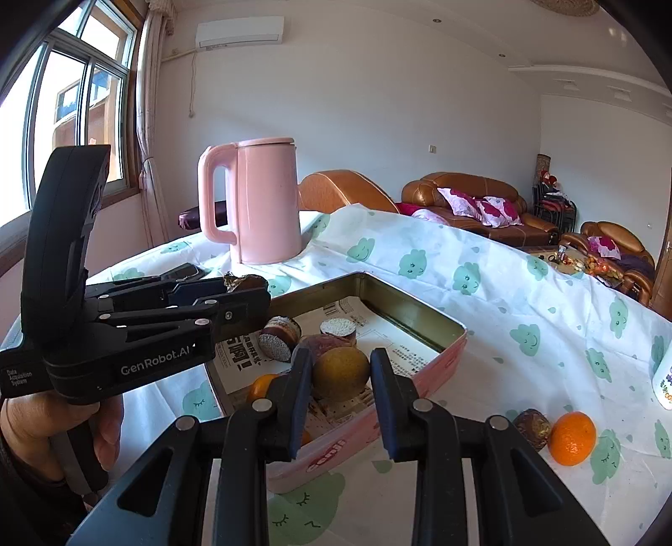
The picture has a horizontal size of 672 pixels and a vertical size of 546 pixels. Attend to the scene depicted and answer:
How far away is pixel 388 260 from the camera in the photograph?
1.373 ft

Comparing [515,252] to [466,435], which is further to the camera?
[515,252]

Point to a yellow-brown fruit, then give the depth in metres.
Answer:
(341,373), 0.104 metres

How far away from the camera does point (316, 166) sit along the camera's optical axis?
222.7cm

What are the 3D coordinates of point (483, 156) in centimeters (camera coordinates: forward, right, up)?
(268.3, 189.8, 175.4)

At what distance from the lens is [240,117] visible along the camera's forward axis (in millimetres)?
1780

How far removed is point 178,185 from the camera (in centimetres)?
184.6

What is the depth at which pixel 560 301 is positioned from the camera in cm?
27.2

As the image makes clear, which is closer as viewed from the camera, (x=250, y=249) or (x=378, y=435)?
(x=378, y=435)

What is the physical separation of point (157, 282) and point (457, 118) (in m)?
3.388

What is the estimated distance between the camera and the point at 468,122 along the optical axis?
2.416 metres

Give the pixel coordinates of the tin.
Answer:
(441,348)

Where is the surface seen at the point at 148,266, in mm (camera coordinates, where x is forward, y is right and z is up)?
(370, -342, 41)

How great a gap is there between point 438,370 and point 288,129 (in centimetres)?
240.3

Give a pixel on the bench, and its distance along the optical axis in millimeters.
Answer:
[482,294], 333 millimeters

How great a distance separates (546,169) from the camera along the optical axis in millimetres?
2823

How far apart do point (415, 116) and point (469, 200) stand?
1.090 meters

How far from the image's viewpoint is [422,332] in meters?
0.251

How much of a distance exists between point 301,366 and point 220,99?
8.225 feet

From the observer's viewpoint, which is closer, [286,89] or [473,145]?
[286,89]
